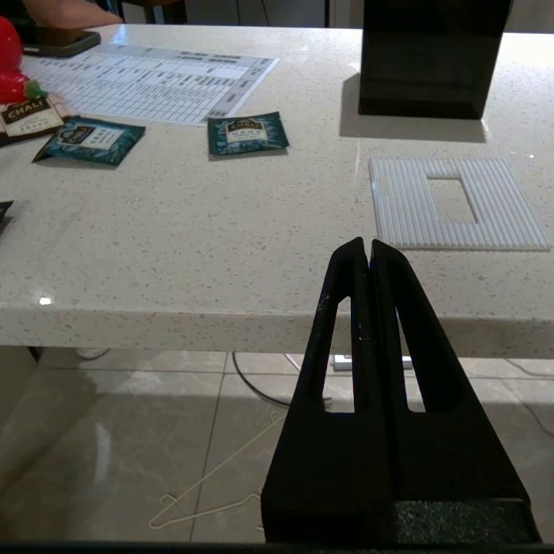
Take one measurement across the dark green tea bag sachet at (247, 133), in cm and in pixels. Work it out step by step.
Physical span: about 7.3 cm
Edges: (208, 137), (283, 130)
Span in the image = sqrt((283 - 208)^2 + (137 - 130)^2) = 75 px
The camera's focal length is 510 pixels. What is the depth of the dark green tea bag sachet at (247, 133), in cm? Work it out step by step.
Depth = focal length * physical span / span in the image = 510 * 7.3 / 75 = 49.6 cm
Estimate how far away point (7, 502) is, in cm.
109.3
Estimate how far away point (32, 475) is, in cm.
113.7
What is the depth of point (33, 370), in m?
1.330
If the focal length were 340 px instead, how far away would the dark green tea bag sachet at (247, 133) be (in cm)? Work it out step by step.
Depth = focal length * physical span / span in the image = 340 * 7.3 / 75 = 33.1 cm
